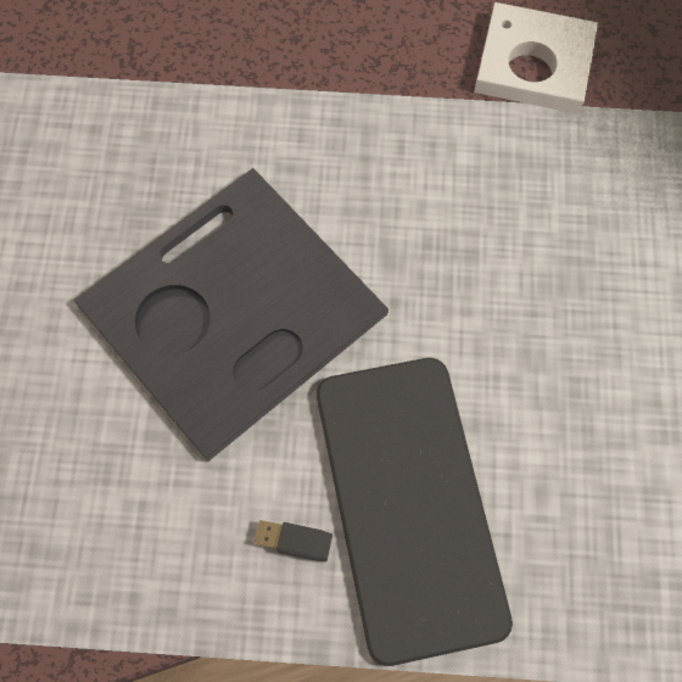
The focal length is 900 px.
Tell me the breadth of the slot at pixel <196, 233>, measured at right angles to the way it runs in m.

0.011 m.

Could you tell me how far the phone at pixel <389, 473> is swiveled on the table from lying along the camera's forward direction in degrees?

12 degrees.

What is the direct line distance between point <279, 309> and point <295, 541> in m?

0.125 m.

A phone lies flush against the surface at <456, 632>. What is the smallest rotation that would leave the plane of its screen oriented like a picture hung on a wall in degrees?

90 degrees.

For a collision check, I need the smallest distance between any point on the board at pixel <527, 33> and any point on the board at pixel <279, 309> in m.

0.138 m.

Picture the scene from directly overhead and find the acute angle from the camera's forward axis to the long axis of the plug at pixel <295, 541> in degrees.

79 degrees.

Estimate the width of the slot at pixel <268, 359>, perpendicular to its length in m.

0.022 m.

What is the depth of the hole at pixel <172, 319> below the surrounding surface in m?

0.006 m.

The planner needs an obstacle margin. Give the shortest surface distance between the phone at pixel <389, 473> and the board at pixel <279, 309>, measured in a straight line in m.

0.007 m.

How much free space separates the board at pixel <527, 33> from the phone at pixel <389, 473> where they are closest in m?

0.177 m.

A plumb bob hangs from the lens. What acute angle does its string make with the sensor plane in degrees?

70 degrees.

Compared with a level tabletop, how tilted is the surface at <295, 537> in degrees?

0 degrees.

